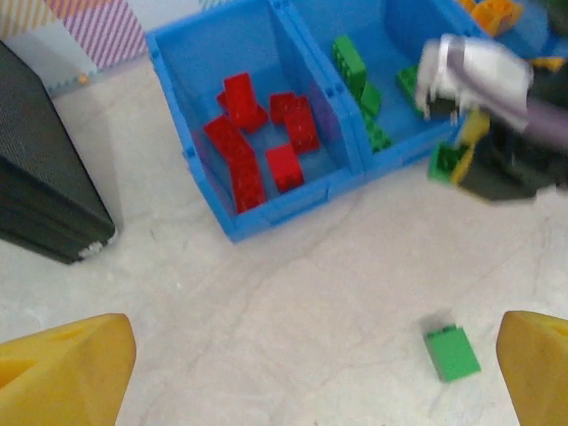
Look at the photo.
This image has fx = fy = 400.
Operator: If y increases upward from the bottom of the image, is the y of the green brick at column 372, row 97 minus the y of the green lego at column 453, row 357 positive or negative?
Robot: Positive.
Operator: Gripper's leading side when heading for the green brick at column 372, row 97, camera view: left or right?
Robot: Right.
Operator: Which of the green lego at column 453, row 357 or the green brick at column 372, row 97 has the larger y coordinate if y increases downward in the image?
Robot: The green lego.
